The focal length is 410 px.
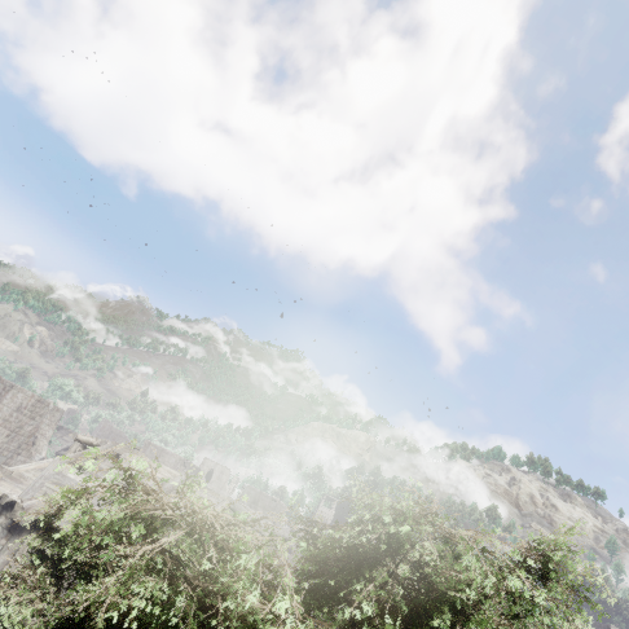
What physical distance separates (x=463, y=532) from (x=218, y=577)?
12.2 ft

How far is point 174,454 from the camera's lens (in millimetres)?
52193

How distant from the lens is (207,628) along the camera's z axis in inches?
153

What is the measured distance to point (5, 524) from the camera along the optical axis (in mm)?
15093

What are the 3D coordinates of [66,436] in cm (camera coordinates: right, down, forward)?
(-3285, 1618, 5563)

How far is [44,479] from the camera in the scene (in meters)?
16.5

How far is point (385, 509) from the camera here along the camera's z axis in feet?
12.9

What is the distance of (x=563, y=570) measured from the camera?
4.83 m

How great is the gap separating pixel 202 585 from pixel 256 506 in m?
48.8

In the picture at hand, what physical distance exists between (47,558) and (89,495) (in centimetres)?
197

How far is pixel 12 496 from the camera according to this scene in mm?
15116

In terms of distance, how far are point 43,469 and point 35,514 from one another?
28.1 feet

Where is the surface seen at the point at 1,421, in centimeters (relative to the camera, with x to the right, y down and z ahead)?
(-2257, 769, 3034)

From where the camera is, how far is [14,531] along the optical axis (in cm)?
1483

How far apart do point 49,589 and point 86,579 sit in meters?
0.73

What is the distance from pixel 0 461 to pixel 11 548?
19817 mm

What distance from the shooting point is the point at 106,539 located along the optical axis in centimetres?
354

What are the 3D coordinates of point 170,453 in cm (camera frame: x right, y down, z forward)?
(-1804, 1738, 5235)
